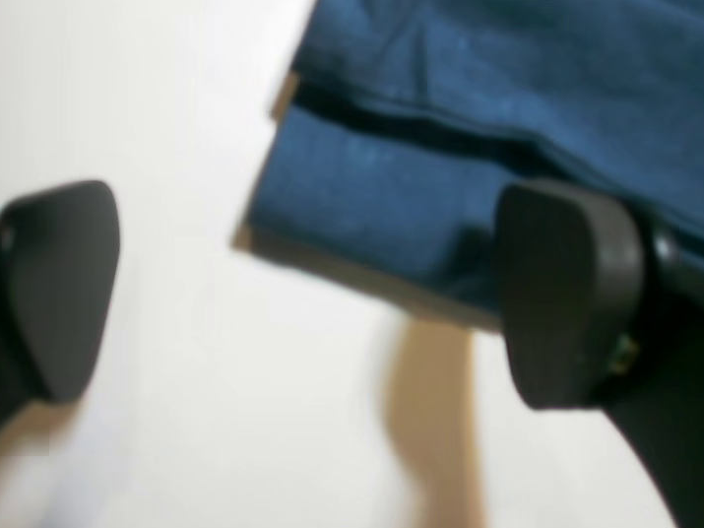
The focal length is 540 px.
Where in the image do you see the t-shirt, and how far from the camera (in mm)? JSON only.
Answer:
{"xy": [635, 35], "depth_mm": 152}

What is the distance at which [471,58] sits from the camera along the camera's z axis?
146 millimetres

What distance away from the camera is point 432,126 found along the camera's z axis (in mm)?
141

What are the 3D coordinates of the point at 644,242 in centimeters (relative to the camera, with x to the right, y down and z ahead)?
(3.7, -0.3, 7.2)

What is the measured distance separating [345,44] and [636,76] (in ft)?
0.267

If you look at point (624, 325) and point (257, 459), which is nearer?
point (624, 325)

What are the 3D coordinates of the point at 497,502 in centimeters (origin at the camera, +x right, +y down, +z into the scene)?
(3.6, 6.0, 13.9)

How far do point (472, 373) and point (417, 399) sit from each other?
0.016 m

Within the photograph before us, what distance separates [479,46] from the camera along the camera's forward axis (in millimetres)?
147

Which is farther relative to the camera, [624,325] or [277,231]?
[277,231]

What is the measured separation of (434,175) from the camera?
0.463ft

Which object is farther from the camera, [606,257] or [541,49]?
[541,49]

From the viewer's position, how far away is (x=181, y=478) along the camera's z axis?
0.414 ft

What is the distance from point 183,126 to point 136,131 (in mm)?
12

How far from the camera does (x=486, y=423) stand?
5.52 inches

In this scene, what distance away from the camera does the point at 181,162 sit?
133 mm

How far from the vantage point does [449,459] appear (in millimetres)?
138

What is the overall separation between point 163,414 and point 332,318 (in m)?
0.047
